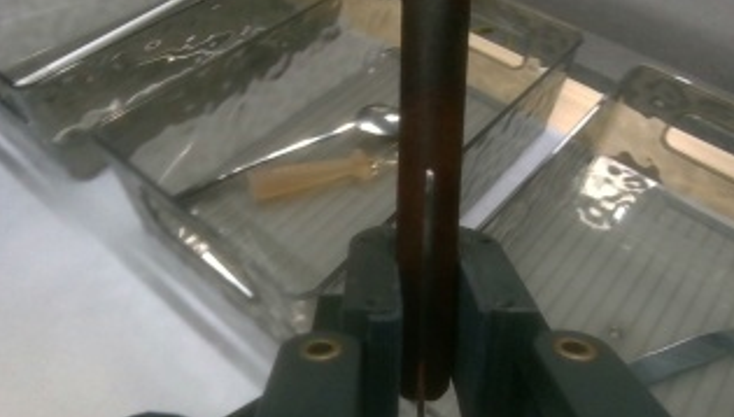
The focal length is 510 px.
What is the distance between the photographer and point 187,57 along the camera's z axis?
349 mm

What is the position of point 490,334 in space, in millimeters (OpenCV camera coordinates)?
(17, 17, 68)

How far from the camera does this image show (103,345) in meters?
0.264

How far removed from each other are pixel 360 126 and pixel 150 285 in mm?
180

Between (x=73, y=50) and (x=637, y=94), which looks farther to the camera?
(x=73, y=50)

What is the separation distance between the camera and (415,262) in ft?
0.255

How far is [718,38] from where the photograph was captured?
5.656ft

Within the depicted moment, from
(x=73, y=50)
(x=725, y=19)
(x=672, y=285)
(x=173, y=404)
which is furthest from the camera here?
(x=725, y=19)

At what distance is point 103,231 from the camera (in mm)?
311

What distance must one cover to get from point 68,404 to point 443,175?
0.828 ft

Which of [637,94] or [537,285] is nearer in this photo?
[537,285]

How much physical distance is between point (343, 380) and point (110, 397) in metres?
0.241

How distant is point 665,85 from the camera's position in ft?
1.008

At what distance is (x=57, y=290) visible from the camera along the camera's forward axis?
0.932ft

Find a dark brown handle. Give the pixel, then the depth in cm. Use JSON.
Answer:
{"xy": [432, 94], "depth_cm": 7.0}

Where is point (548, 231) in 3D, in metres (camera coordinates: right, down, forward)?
(0.115, 0.015, 0.319)

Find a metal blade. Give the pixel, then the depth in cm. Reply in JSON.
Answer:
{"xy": [697, 355], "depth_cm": 26.6}

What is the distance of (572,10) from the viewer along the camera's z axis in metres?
1.810

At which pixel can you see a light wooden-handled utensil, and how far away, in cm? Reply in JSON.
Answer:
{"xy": [325, 168], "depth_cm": 32.8}

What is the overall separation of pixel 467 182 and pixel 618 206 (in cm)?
11.8
